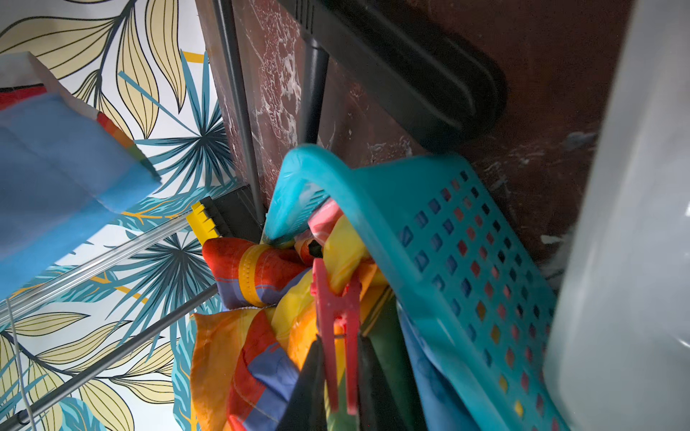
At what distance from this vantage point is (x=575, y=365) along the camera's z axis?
0.086 meters

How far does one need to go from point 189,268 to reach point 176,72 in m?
0.582

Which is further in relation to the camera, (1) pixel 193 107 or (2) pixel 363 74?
(1) pixel 193 107

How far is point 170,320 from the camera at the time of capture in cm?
52.9

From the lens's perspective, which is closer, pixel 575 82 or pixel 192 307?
pixel 575 82

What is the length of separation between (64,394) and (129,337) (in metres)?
0.279

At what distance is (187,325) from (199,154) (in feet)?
1.628

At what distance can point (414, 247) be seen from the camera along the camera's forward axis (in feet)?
0.294

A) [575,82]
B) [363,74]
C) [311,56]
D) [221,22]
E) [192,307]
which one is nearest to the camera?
[575,82]

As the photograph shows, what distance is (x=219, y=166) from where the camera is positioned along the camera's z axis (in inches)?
30.75

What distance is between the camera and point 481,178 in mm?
151

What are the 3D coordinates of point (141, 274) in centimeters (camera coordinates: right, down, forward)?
(-63.6, 18.7, 78.0)

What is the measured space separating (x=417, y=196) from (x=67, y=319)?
1045 mm

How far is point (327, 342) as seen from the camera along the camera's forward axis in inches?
3.61

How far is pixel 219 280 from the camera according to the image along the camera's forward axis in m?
0.211

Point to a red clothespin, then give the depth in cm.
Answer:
(338, 299), 10.3 cm

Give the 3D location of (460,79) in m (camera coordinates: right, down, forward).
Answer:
(0.057, -0.058, 0.112)

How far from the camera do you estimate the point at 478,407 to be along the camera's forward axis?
0.271 feet
